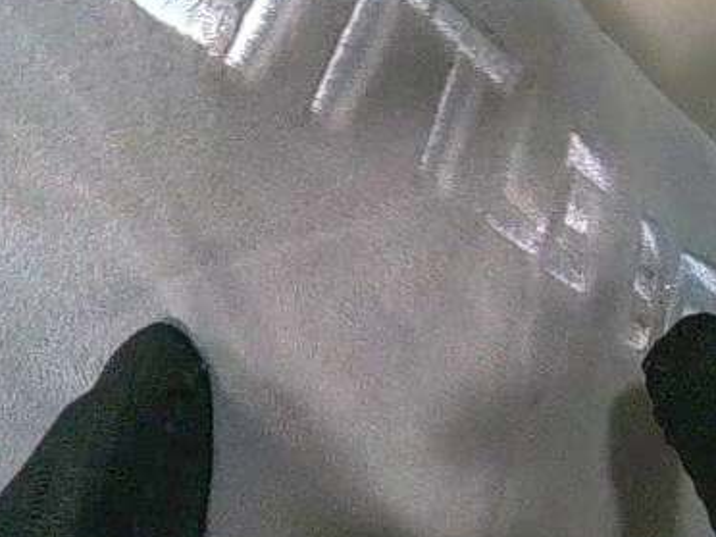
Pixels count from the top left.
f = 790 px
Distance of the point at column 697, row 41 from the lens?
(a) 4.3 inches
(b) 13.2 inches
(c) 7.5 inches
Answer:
(b)
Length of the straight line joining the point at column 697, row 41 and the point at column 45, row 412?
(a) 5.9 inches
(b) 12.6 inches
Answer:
(b)
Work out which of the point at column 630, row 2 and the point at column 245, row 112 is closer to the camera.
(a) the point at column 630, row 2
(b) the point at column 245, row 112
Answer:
(b)
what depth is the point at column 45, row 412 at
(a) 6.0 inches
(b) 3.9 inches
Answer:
(b)
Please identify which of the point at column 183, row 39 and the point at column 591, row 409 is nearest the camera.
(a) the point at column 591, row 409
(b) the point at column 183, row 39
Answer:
(b)
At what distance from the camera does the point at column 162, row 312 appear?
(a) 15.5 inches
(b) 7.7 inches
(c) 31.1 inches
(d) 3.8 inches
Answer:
(d)
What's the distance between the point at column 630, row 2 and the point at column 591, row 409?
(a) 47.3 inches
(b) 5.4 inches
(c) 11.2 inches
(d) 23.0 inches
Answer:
(c)
